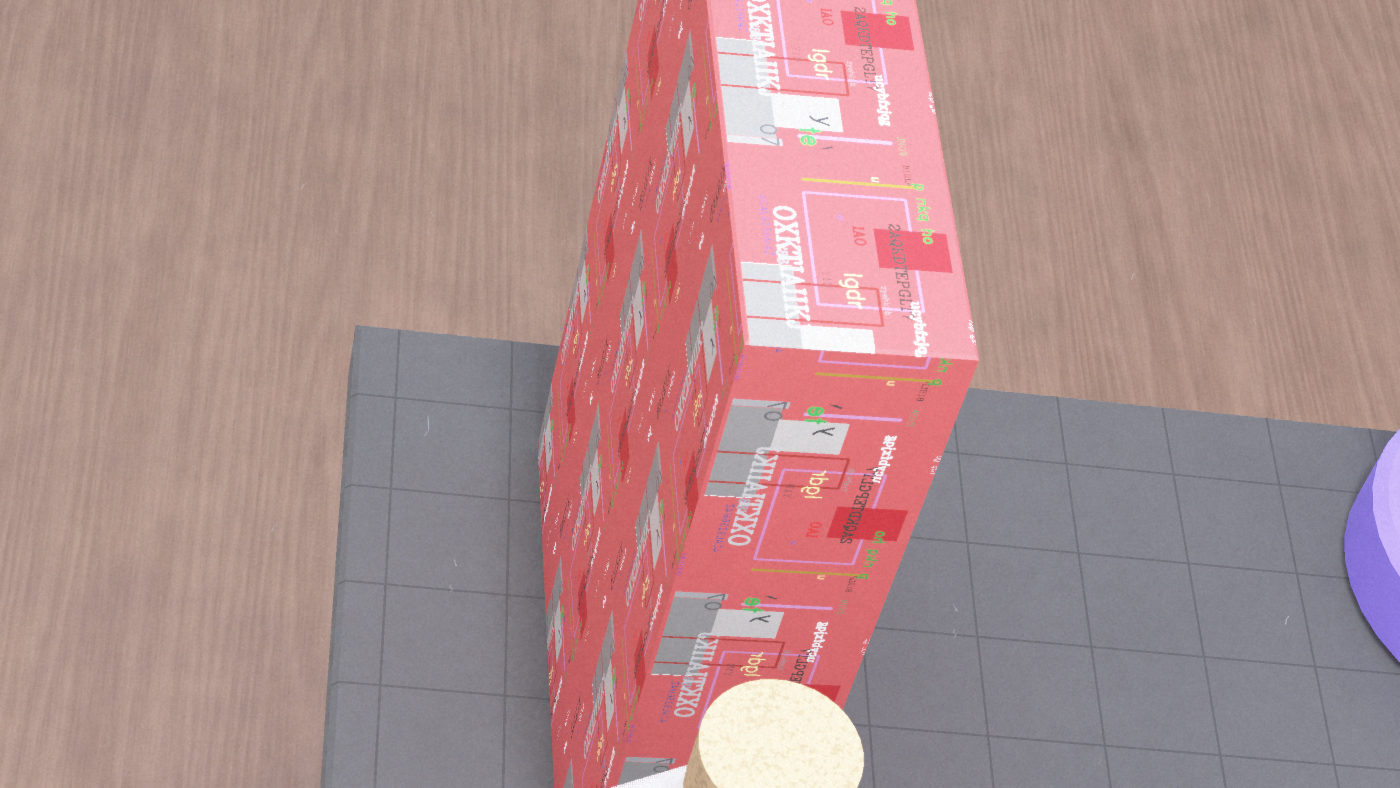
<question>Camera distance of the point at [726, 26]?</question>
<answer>Approx. 70.6 centimetres</answer>
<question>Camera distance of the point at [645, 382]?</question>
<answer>Approx. 76.4 centimetres</answer>
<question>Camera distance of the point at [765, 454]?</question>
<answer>Approx. 67.1 centimetres</answer>
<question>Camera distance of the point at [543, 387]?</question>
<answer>Approx. 97.9 centimetres</answer>
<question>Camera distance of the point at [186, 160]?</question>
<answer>Approx. 228.8 centimetres</answer>
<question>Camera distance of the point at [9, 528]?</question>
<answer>Approx. 203.3 centimetres</answer>
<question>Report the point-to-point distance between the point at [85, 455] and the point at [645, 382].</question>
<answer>Approx. 138.8 centimetres</answer>
